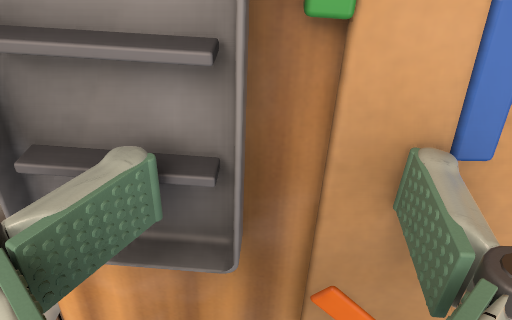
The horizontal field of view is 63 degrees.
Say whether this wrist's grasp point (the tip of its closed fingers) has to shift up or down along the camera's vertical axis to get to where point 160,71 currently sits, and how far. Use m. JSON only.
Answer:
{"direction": "up", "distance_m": 0.029}

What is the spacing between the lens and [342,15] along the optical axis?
107 mm

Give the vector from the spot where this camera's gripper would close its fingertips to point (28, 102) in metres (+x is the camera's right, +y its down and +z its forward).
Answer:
(-0.074, -0.022, -0.003)

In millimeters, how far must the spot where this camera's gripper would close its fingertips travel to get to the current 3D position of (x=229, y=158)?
12

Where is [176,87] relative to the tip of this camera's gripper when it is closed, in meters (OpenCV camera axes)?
(-0.025, -0.025, -0.010)

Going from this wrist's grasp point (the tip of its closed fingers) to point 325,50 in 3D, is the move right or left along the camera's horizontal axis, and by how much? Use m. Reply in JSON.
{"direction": "right", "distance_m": 0.018}

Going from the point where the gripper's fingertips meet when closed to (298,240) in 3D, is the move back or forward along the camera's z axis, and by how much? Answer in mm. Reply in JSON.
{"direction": "forward", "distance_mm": 27}

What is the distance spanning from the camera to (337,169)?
0.136 m

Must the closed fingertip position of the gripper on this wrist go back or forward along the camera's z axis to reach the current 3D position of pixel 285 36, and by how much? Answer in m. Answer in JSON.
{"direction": "back", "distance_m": 0.018}

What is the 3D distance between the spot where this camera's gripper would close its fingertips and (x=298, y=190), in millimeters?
21

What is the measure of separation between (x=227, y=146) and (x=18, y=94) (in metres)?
0.068

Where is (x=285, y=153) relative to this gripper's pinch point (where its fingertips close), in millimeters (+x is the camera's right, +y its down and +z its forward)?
(8, -5, 5)

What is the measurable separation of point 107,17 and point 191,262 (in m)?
0.087

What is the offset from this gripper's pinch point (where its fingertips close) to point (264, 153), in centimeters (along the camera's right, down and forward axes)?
(0.1, -0.5, 0.5)

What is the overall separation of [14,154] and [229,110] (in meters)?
0.076

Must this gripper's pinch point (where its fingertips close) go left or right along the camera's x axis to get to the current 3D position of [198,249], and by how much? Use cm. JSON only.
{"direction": "left", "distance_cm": 2.3}

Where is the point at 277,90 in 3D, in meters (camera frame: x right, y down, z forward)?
(0.007, -0.021, 0.128)

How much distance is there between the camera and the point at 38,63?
12.5 cm

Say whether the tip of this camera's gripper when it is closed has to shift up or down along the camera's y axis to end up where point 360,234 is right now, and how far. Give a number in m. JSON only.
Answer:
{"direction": "down", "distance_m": 0.024}

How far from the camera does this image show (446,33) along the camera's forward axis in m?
0.109
